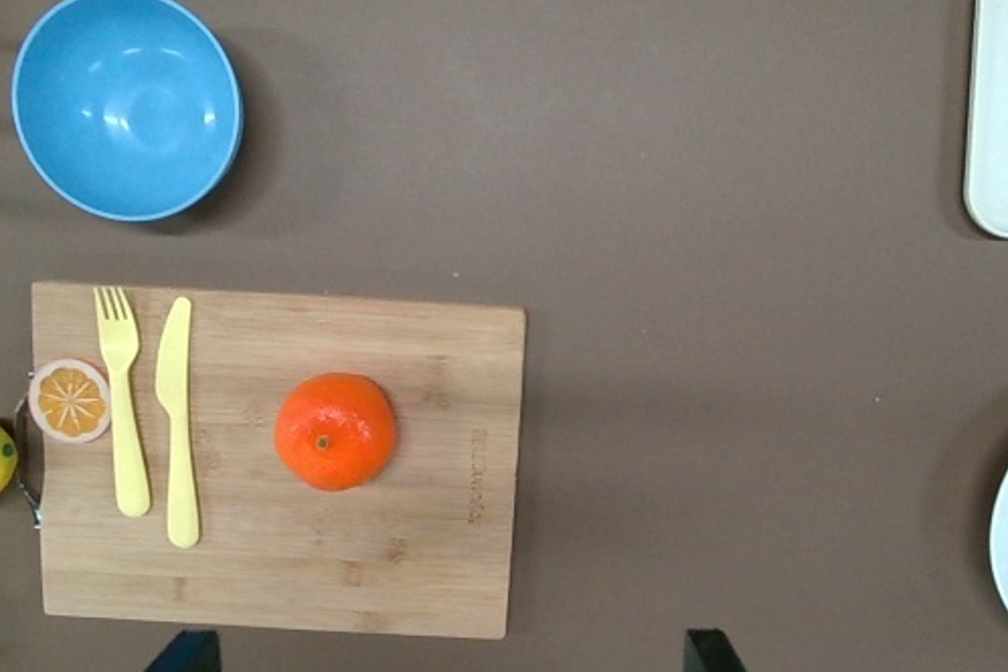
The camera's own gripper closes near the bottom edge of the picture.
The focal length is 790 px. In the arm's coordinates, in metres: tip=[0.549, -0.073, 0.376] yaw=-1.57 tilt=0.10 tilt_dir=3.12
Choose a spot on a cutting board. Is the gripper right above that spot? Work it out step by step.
Cutting board: at (405, 553)
Going straight down, the gripper lands at: (490, 340)
Gap right in the picture ≈ -0.063 m
Gap up in the picture ≈ -0.150 m
Picture right, in the arm's axes = (cos(yaw), sin(yaw)) = (cos(-1.57), sin(-1.57)) = (0.001, -1.000)
Picture up, in the arm's axes = (-sin(yaw), cos(yaw)) = (1.000, 0.001)
Move = gap right × picture right + gap up × picture up = -0.063 × (0.001, -1.000) + (-0.150) × (1.000, 0.001) = (-0.150, 0.063) m
New position = tip + move = (0.549, -0.073) + (-0.150, 0.063) = (0.399, -0.010) m
Distance to move = √((-0.150)² + 0.063²) = 0.163 m
Lined up (within 0.02 m)? 0.163 ≥ 0.02, so no
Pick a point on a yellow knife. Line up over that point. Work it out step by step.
Yellow knife: at (171, 357)
Going straight down, the gripper lands at: (490, 340)
Gap right in the picture ≈ -0.216 m
Gap up in the picture ≈ -0.006 m
Picture right, in the arm's axes = (cos(yaw), sin(yaw)) = (cos(-1.57), sin(-1.57)) = (0.001, -1.000)
Picture up, in the arm's axes = (-sin(yaw), cos(yaw)) = (1.000, 0.001)
Move = gap right × picture right + gap up × picture up = -0.216 × (0.001, -1.000) + (-0.006) × (1.000, 0.001) = (-0.006, 0.216) m
New position = tip + move = (0.549, -0.073) + (-0.006, 0.216) = (0.543, 0.143) m
Distance to move = √((-0.006)² + 0.216²) = 0.216 m
Lined up to begin with (within 0.02 m)? 0.216 ≥ 0.02, so no
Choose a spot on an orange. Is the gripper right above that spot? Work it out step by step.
Orange: at (332, 434)
Going straight down, the gripper lands at: (490, 340)
Gap right in the picture ≈ -0.096 m
Gap up in the picture ≈ -0.046 m
Picture right, in the arm's axes = (cos(yaw), sin(yaw)) = (cos(-1.57), sin(-1.57)) = (0.001, -1.000)
Picture up, in the arm's axes = (-sin(yaw), cos(yaw)) = (1.000, 0.001)
Move = gap right × picture right + gap up × picture up = -0.096 × (0.001, -1.000) + (-0.046) × (1.000, 0.001) = (-0.046, 0.096) m
New position = tip + move = (0.549, -0.073) + (-0.046, 0.096) = (0.503, 0.023) m
Distance to move = √((-0.046)² + 0.096²) = 0.106 m
Lined up (within 0.02 m)? 0.106 ≥ 0.02, so no
